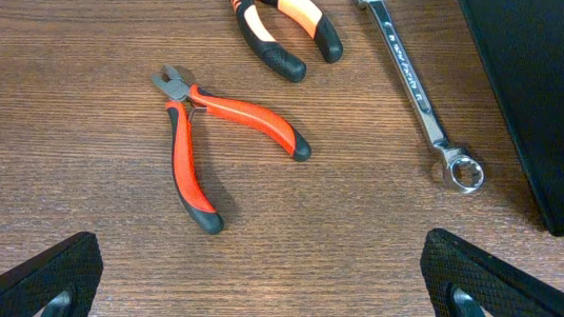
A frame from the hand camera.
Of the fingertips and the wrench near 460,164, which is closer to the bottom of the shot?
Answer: the fingertips
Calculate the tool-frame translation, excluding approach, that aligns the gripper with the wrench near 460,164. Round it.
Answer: right by 11 centimeters, then down by 3 centimeters
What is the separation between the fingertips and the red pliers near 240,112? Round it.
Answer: about 11 centimeters
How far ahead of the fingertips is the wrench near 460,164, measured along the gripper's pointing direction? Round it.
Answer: about 9 centimeters
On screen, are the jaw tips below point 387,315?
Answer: no
